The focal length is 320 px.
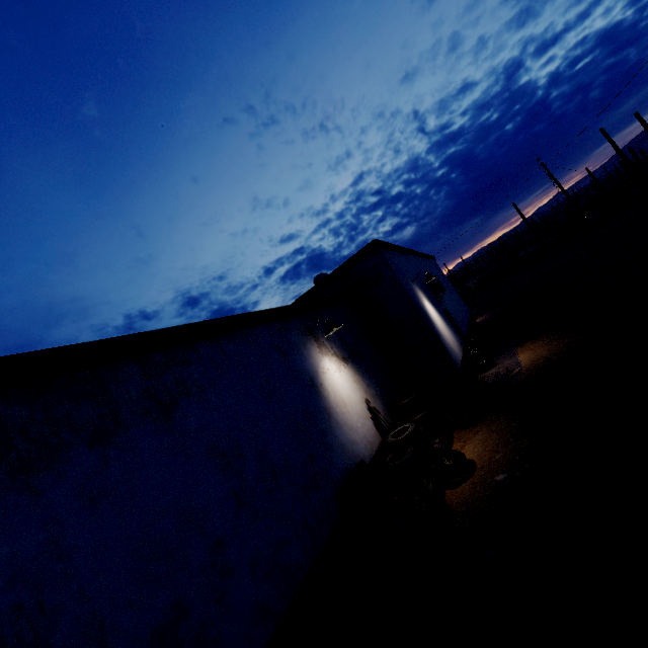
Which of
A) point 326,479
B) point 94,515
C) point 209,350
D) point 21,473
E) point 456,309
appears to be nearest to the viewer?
point 21,473

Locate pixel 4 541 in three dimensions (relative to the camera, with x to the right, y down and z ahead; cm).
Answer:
(-220, 150, 223)

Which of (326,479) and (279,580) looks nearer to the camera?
(279,580)

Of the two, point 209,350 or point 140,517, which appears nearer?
point 140,517

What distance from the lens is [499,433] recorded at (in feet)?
19.6

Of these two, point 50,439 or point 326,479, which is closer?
point 50,439

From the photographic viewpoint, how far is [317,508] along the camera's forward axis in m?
4.52

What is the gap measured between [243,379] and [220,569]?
225 centimetres

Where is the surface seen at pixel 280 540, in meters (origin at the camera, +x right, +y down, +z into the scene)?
(-0.51, 2.56, 3.83)

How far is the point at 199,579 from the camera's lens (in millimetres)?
2992

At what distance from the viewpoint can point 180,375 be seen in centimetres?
399

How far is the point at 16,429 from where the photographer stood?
8.47ft

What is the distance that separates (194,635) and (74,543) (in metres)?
1.29

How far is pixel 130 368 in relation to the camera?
3551mm

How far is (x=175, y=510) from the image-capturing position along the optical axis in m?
3.14

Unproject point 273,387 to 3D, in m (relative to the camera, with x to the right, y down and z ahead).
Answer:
(-0.80, 1.01, 5.16)

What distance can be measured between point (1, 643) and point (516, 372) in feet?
31.6

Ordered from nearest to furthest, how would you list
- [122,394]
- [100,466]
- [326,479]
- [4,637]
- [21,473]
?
[4,637] → [21,473] → [100,466] → [122,394] → [326,479]

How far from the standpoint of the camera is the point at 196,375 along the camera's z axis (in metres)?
4.17

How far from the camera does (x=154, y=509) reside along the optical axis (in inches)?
119

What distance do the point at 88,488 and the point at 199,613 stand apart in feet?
4.82

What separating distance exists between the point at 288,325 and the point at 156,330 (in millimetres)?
2830

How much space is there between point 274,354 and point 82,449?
10.2 ft
